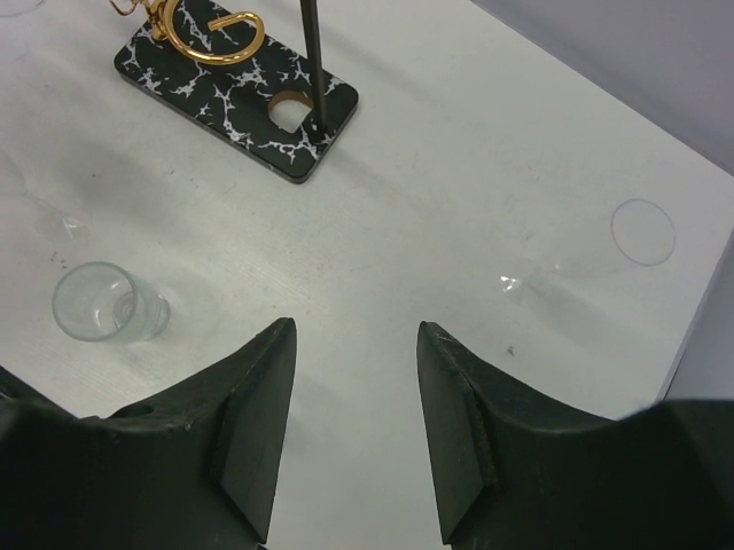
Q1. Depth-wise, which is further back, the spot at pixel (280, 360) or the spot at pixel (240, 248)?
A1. spot at pixel (240, 248)

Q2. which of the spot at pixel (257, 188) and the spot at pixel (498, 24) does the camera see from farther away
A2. spot at pixel (498, 24)

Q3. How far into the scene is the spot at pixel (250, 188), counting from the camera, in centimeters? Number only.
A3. 52.3

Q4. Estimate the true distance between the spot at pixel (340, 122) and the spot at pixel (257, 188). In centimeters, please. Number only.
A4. 12.5

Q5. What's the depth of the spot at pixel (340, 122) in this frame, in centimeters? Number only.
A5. 53.5

